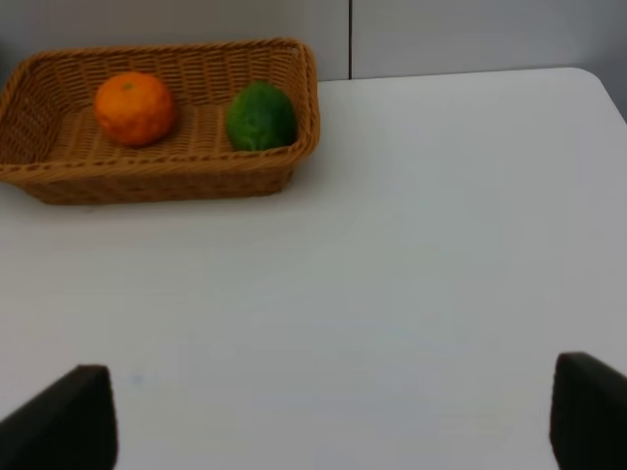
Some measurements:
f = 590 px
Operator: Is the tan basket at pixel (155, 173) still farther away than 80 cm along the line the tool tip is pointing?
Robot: nope
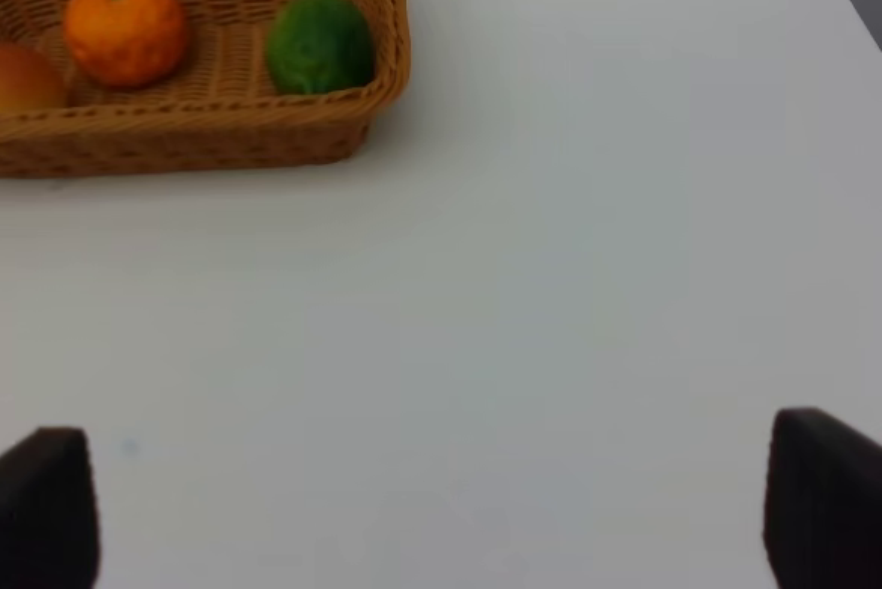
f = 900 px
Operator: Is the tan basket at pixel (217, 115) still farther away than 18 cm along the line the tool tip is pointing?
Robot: yep
